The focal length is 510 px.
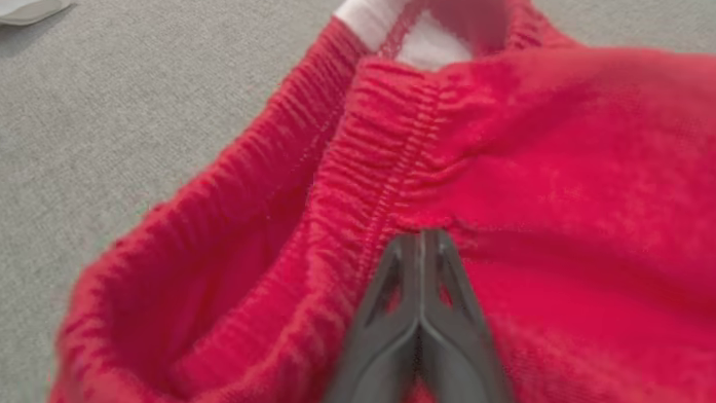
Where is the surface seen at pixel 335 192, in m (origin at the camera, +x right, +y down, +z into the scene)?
(-0.005, -0.002, 0.106)

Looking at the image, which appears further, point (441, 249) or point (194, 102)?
point (194, 102)

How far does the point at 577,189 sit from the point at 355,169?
45mm

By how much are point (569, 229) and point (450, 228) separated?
23mm

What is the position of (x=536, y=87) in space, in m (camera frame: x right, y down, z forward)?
(0.036, -0.023, 0.099)

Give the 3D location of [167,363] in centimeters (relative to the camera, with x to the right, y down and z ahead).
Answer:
(-3.5, 3.0, 9.8)

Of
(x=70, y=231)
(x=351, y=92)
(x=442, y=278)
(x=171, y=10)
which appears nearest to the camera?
(x=442, y=278)

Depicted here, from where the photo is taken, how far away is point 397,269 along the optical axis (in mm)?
90

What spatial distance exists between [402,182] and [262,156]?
30 millimetres

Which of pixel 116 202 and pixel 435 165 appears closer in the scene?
pixel 435 165

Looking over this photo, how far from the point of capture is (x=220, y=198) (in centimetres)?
10.7

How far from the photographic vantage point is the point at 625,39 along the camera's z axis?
0.178m

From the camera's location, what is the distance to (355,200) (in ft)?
0.346

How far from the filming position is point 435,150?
10.4 cm

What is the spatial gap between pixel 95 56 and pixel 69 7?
0.249 ft

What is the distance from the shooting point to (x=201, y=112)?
19.0cm

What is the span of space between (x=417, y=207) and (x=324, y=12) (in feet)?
0.499

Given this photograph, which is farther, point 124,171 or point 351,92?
point 124,171

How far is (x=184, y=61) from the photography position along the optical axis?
8.65 inches

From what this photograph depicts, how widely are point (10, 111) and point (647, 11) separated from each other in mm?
262

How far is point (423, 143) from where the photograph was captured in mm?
104

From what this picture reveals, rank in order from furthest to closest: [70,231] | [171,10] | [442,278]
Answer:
[171,10] → [70,231] → [442,278]

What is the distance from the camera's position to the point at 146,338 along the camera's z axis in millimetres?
98
